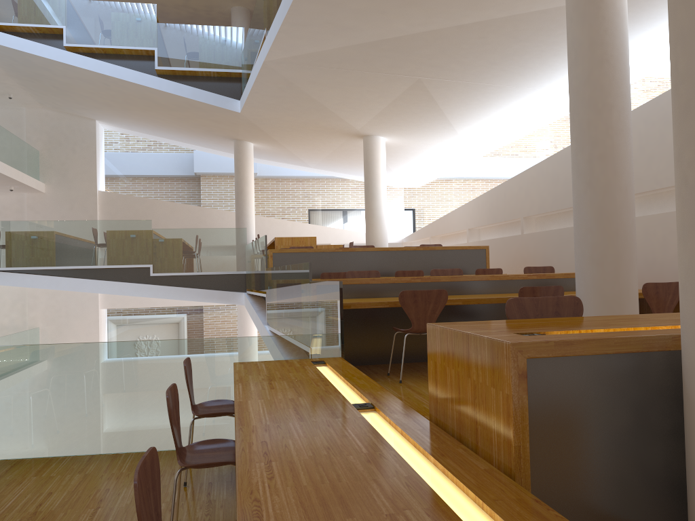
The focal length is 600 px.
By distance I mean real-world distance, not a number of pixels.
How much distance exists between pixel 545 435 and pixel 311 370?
216 centimetres

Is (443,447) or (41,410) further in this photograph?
(41,410)

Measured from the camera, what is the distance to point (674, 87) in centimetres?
168

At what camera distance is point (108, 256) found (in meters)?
10.2

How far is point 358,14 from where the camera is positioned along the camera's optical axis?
597 centimetres

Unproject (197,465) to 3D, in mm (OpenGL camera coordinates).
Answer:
(-635, -871, -2553)

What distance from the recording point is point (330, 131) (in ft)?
37.5

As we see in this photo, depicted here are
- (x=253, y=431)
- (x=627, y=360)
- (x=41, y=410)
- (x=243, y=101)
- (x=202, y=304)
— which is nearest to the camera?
(x=627, y=360)

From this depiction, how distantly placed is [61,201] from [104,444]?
11.5m

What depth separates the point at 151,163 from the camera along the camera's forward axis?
586 inches

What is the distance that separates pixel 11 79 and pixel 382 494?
1323 centimetres

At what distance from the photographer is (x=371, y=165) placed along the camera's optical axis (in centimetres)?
1137

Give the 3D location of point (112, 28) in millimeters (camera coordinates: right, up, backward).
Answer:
(-4032, 3985, -10318)

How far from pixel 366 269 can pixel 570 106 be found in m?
4.31

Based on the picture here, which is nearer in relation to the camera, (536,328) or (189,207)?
(536,328)

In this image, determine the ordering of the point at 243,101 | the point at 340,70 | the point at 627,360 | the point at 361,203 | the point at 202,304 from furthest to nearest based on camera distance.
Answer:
1. the point at 361,203
2. the point at 202,304
3. the point at 243,101
4. the point at 340,70
5. the point at 627,360

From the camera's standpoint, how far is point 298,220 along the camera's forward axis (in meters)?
15.5

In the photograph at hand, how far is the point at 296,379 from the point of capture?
342 cm

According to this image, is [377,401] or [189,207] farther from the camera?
[189,207]

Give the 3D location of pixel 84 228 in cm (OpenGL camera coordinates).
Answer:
(-442, 53, -1012)

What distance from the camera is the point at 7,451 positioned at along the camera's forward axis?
4066mm

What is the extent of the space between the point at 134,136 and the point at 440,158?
24.8ft

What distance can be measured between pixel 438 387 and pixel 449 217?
1031 cm
